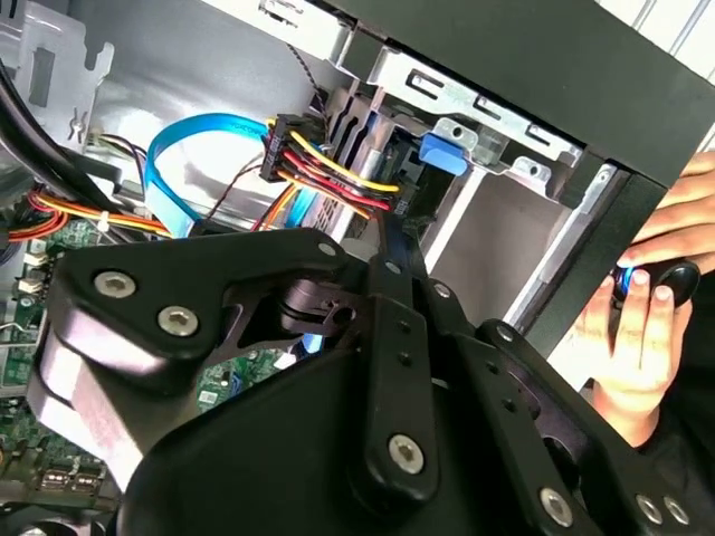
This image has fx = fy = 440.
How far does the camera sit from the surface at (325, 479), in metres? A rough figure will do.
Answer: The camera is 0.06 m from the surface at (325, 479).
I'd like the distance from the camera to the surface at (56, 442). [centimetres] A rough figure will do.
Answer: Maybe 35 cm.
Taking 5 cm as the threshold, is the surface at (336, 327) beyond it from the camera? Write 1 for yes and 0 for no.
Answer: 1
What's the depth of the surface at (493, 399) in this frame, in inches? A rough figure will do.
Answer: 3 in, roughly.
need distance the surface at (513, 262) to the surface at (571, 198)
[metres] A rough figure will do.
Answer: ~0.06 m
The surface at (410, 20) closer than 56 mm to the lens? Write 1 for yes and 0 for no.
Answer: 0
